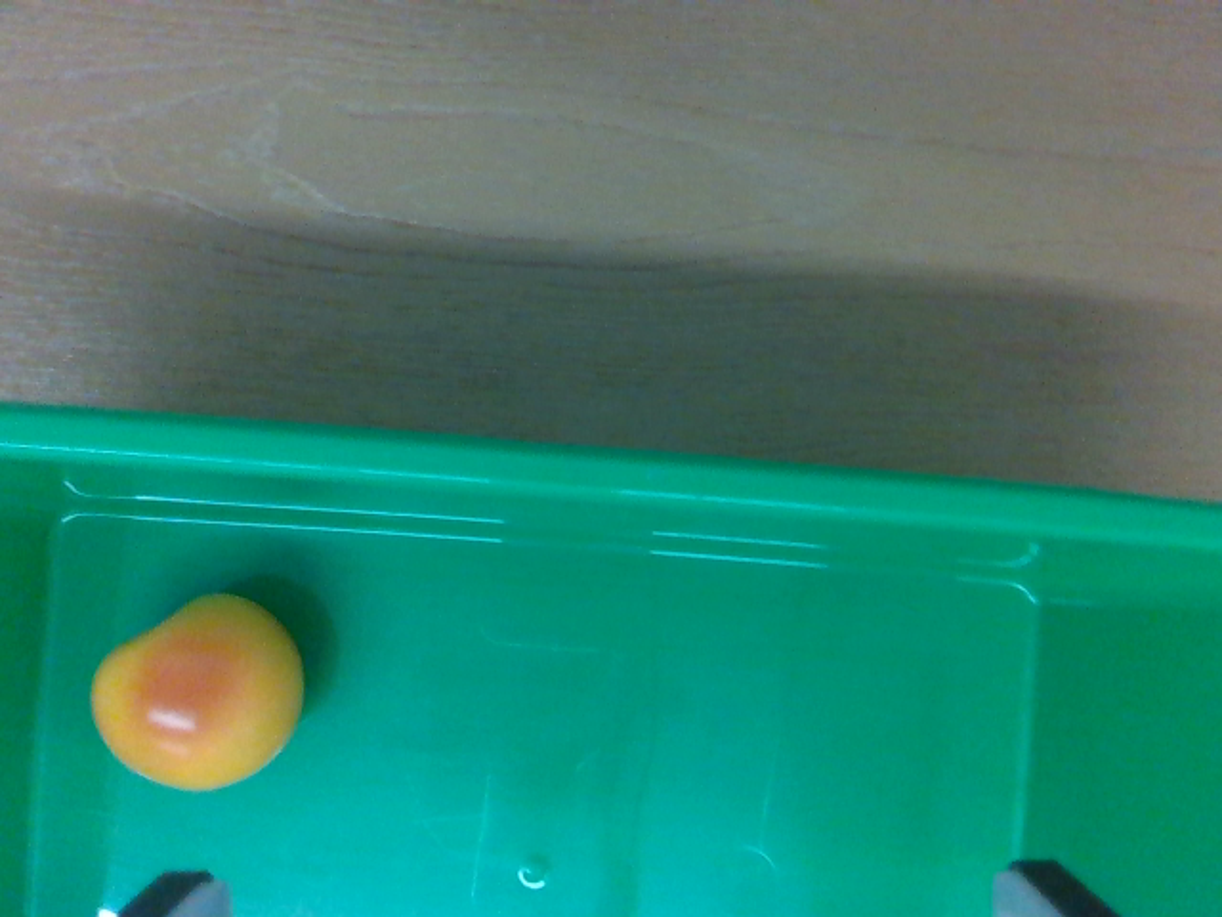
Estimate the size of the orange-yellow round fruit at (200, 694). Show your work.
Actual size ≈ 5.3 cm
Edge pixels: (158, 627), (250, 774)
Size in the image = √((250 − 158)² + (774 − 627)²) = 173 px
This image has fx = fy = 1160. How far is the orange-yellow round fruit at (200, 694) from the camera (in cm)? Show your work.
Distance = focal length × actual size ÷ size in the image = 1160 × 5.3 ÷ 173 = 35.5 cm
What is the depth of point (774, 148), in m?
0.41
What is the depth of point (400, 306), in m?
0.41
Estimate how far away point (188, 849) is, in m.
0.40
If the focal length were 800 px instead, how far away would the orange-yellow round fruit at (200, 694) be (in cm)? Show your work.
Distance = focal length × actual size ÷ size in the image = 800 × 5.3 ÷ 173 = 24.5 cm
